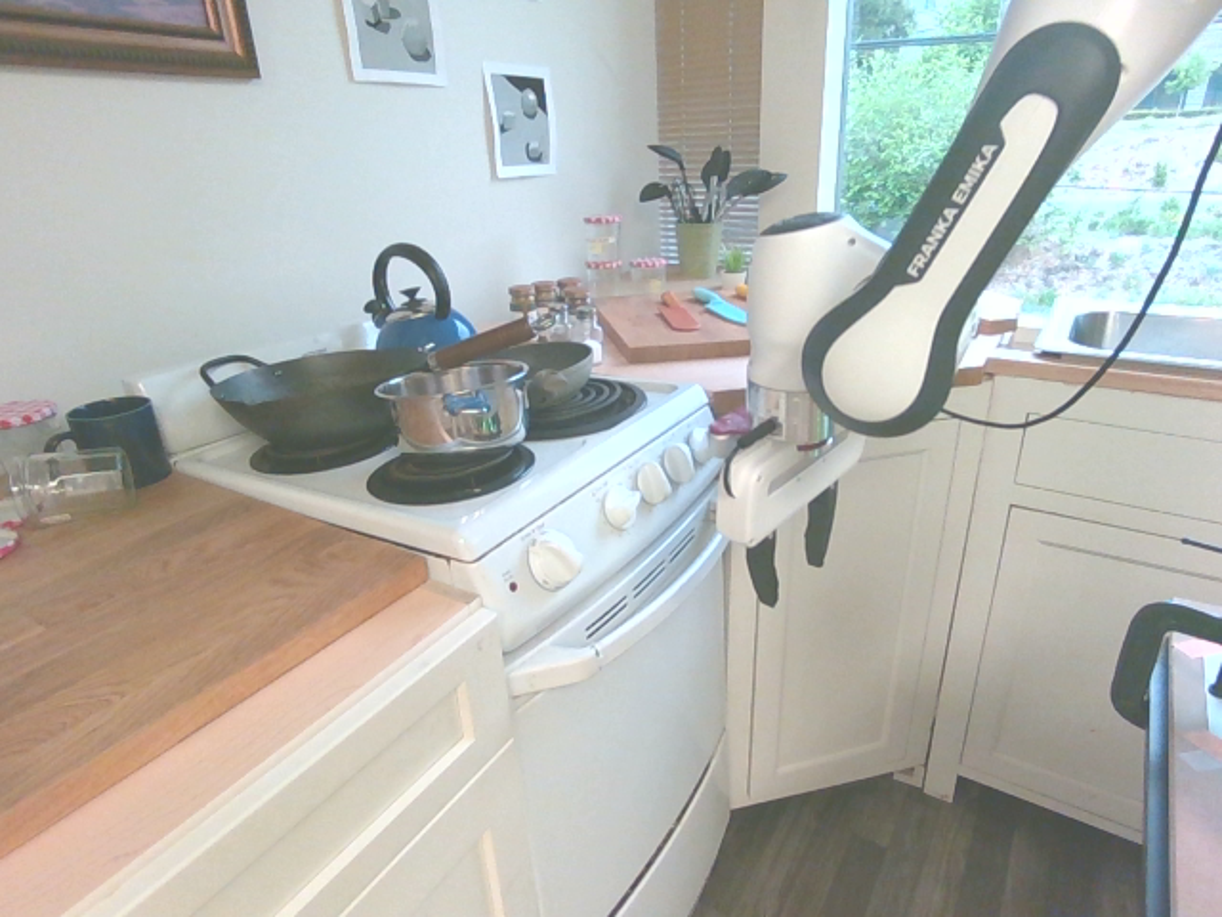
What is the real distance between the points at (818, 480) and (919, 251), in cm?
28.3
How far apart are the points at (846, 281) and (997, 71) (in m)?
0.18
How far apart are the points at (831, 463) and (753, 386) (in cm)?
12.8
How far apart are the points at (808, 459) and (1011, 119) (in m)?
0.33
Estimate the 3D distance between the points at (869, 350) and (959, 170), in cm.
11.5
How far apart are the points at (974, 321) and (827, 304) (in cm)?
10.7
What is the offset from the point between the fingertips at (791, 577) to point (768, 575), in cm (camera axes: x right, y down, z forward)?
-3.5, -1.1, -5.6
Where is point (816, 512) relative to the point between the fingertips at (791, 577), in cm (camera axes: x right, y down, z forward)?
2.4, -6.6, -0.3
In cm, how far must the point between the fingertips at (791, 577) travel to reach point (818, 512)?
7.1
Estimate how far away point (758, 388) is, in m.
0.64
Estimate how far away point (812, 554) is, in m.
0.78
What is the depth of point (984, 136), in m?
0.43
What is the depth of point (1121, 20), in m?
0.40
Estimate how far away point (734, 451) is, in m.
0.61
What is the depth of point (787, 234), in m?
0.57
